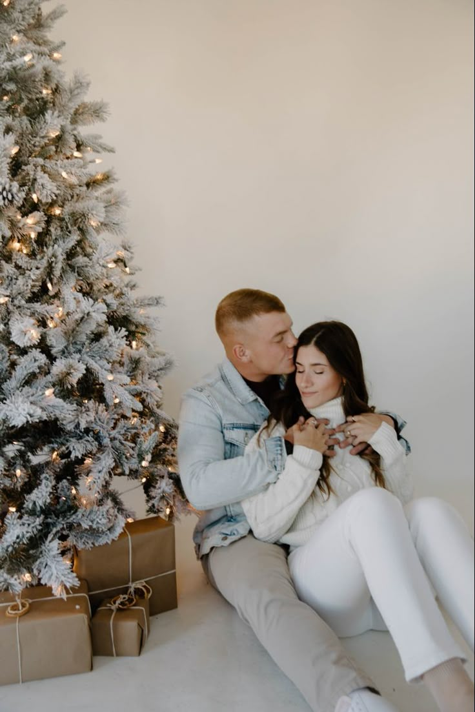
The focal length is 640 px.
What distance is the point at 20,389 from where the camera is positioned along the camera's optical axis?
153cm

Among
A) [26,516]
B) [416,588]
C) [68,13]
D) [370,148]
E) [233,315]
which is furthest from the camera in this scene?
[370,148]

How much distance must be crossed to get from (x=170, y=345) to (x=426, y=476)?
49.5 inches

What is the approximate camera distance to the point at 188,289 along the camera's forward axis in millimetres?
2514

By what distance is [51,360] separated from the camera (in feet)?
5.38

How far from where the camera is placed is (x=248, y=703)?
4.67 feet

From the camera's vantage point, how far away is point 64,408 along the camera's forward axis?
155cm

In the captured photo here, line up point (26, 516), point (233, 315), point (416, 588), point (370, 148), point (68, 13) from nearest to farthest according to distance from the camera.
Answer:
point (416, 588), point (26, 516), point (233, 315), point (68, 13), point (370, 148)

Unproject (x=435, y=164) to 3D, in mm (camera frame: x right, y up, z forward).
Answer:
(897, 870, 2883)

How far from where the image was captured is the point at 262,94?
2.61 meters

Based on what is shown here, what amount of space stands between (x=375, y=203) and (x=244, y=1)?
979 mm

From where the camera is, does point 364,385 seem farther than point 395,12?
No

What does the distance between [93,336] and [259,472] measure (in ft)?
1.84

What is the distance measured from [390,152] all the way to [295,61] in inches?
22.2

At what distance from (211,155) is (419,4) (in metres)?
1.23

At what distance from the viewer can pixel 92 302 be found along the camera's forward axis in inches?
63.5

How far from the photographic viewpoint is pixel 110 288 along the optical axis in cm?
174

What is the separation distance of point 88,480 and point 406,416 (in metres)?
1.60

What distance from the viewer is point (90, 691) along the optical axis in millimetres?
1476

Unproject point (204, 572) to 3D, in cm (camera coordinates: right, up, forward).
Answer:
(-11, -72, 210)

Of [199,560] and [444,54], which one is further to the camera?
[444,54]

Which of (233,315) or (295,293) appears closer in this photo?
(233,315)

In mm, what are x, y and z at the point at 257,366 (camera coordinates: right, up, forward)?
(59, -30, 1853)
